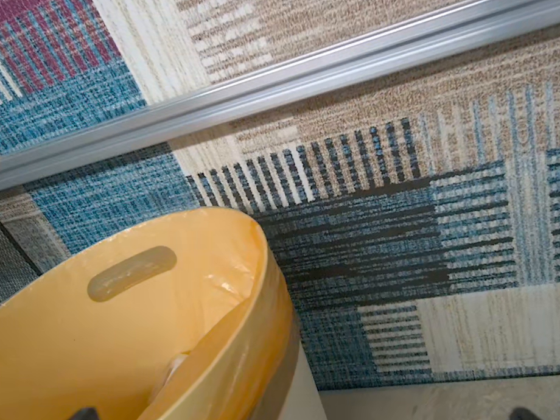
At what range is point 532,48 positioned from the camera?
12.43 inches

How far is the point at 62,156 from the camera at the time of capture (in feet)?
1.434

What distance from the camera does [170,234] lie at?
16.14 inches

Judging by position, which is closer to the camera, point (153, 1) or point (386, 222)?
point (153, 1)

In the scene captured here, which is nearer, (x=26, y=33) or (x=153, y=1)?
(x=153, y=1)

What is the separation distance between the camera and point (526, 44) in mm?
315

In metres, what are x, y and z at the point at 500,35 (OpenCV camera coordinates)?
(0.159, -0.118, 0.284)

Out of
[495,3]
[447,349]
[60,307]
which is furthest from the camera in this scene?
[447,349]

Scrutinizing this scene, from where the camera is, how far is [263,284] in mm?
252

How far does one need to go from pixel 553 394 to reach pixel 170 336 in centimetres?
41.2

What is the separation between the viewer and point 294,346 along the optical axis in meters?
0.288

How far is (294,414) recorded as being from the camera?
0.909 ft

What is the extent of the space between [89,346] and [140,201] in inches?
6.24

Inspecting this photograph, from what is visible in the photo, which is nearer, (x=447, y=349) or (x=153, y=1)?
(x=153, y=1)

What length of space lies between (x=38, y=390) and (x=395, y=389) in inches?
14.90

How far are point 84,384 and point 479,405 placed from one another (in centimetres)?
41.0

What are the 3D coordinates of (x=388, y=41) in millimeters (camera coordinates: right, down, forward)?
(83, -120, 306)

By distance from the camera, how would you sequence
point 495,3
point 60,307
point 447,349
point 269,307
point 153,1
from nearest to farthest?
1. point 269,307
2. point 495,3
3. point 153,1
4. point 60,307
5. point 447,349

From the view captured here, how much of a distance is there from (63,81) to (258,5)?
0.221 meters

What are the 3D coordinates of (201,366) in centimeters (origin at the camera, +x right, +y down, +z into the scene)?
(-3.9, 7.4, 21.2)

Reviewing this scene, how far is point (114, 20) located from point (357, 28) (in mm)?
221

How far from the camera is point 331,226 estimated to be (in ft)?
1.473

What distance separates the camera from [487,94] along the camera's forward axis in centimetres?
34.2
